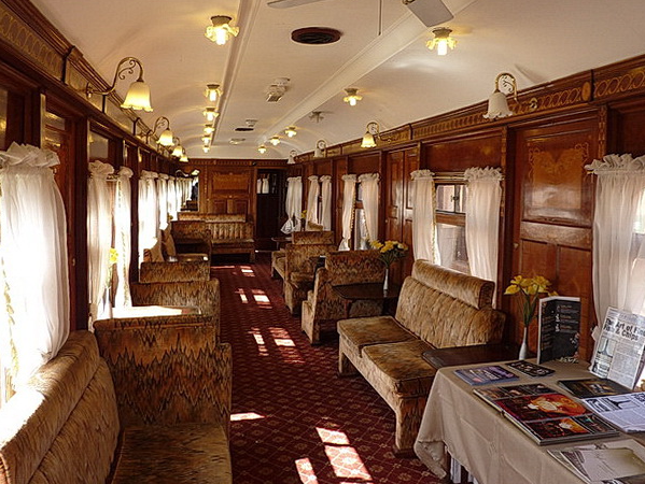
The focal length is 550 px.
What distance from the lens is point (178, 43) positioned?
4332mm

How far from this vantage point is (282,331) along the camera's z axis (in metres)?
6.80

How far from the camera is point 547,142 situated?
4207 mm

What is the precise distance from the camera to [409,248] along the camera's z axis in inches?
271

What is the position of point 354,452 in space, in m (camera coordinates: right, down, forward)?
(0.22, 1.42, 3.69)

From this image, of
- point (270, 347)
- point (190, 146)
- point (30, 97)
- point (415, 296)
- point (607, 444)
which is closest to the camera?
point (607, 444)

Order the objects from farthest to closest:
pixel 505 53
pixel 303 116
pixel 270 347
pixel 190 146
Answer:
pixel 190 146 → pixel 303 116 → pixel 270 347 → pixel 505 53

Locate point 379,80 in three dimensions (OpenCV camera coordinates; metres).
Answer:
(0.54, -1.55, 5.23)

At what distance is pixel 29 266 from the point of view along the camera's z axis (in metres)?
2.65

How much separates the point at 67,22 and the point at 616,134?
3.32 meters

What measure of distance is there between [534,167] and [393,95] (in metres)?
1.97

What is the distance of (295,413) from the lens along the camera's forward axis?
4318 millimetres

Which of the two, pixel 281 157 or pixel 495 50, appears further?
pixel 281 157

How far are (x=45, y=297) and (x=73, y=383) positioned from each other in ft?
1.77

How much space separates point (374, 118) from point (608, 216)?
4.38m

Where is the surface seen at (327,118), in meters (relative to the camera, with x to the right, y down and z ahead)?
(0.08, -1.88, 8.35)

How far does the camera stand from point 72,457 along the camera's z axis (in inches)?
82.2

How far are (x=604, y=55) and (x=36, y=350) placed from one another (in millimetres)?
3517

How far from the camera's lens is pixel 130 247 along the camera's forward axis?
6.67 m

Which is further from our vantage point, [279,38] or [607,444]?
[279,38]

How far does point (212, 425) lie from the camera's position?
309 cm

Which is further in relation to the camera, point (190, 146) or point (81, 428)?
point (190, 146)

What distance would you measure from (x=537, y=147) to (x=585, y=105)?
779mm
